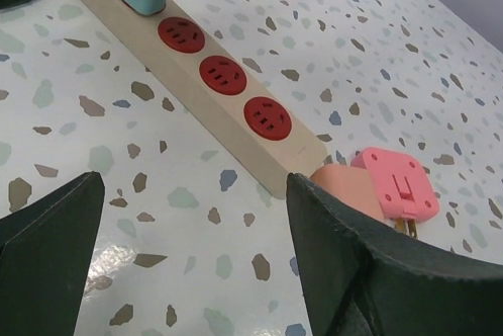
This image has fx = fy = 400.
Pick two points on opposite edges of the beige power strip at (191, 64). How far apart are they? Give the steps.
Actual size ≈ 5.2 cm
Edges: (168, 88), (215, 41)
Size in the image = √((215 − 168)² + (88 − 41)²) = 66 px
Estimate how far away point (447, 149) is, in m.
0.393
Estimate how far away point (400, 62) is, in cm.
46.2
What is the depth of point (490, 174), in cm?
39.4
